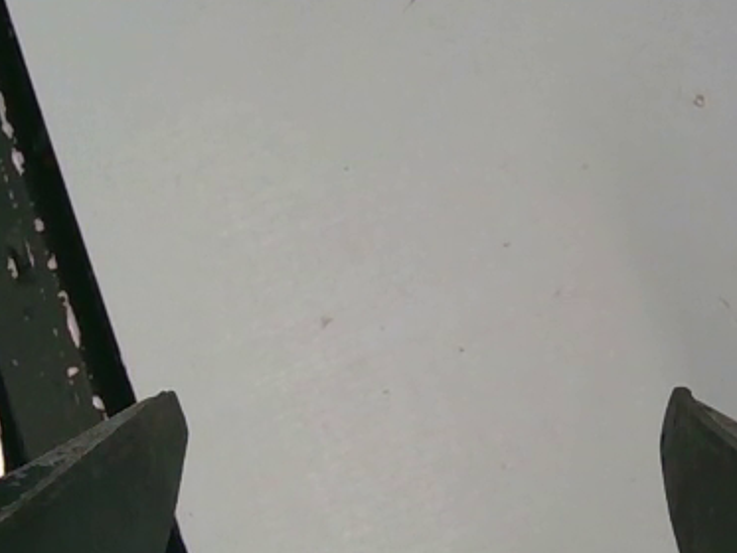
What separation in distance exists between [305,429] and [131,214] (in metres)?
0.117

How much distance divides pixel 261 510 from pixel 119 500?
22.5 cm

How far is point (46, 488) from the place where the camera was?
0.100m

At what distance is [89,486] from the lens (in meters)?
0.108

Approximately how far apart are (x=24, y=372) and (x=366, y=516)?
0.159 metres

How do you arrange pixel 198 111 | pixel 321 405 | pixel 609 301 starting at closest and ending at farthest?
pixel 609 301 → pixel 321 405 → pixel 198 111

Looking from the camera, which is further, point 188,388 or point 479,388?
point 188,388

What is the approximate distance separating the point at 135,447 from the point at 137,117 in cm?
26.6

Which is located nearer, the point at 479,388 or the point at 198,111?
the point at 479,388

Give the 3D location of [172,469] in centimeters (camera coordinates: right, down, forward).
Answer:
(-3.3, 3.3, 14.6)

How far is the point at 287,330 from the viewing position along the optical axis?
0.339 metres

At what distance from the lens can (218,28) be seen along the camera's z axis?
0.361m

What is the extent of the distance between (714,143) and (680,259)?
0.044 m

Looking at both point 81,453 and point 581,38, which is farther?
point 581,38

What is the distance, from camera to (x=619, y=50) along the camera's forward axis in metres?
0.315

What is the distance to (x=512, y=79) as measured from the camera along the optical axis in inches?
12.78

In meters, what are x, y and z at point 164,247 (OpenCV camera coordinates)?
(-0.083, -0.011, 0.357)

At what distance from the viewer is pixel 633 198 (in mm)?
308

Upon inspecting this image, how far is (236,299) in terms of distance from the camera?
347 millimetres

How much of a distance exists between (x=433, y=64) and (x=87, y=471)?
257mm

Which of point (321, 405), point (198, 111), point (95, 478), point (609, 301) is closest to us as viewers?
point (95, 478)

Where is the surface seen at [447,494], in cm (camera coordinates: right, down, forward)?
(3.0, 8.2, 31.5)

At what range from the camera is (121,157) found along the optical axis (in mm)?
367
